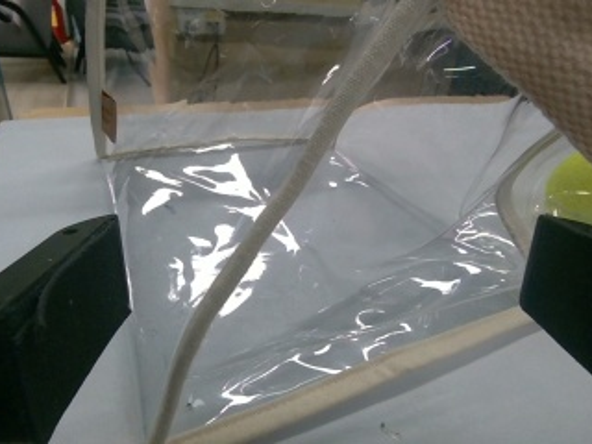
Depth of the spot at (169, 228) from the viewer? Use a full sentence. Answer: The spot at (169, 228) is at a depth of 9 inches.
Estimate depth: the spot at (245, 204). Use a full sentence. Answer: The distance from the camera to the spot at (245, 204) is 11 inches.
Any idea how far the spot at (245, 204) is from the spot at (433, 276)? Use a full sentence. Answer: A straight line from the spot at (245, 204) to the spot at (433, 276) would be 5 inches long.
